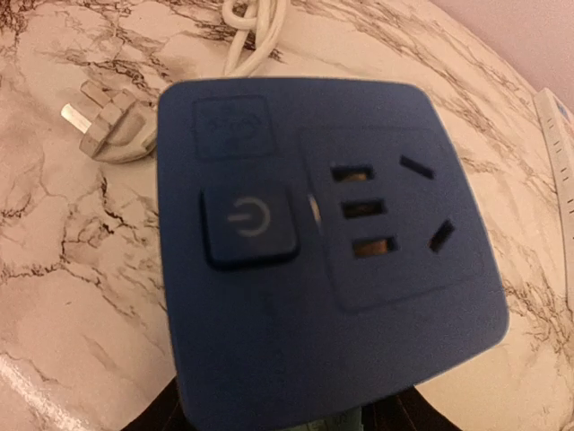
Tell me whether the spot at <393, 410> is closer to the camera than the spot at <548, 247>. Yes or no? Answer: Yes
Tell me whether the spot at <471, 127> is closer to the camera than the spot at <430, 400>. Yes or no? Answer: No
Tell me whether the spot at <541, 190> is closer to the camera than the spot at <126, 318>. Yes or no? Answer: No
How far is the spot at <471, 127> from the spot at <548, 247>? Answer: 128 millimeters
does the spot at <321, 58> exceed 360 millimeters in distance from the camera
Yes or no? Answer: No
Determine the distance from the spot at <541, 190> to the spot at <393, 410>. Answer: 286 millimeters
